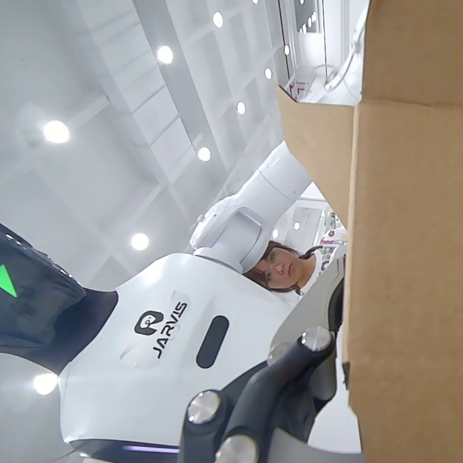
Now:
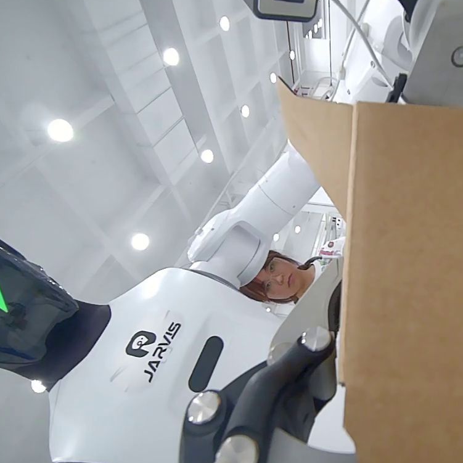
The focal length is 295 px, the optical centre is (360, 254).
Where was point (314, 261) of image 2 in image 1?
[315, 250]
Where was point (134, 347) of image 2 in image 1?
[142, 326]
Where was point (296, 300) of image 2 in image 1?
[297, 290]
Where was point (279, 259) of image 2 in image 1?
[279, 249]
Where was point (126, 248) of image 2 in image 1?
[126, 248]
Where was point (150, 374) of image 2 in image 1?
[159, 351]
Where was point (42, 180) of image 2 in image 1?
[40, 182]
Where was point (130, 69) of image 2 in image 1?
[124, 68]
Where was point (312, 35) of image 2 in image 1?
[306, 29]
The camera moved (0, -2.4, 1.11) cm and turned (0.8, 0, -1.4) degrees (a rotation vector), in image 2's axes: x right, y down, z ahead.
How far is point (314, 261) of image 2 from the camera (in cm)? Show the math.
Match in image 1: (315, 250)
Lens distortion: small
Without the rotation = (315, 250) rotated by (-0.8, 0, 1.4) degrees = (315, 253)
Disparity in y = 253 - 261 = -8 px, too small to triangulate
Depth: about 109.2 cm
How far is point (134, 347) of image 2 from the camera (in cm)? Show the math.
Match in image 1: (142, 326)
Lens distortion: too large to triangulate
Depth: about 33.5 cm
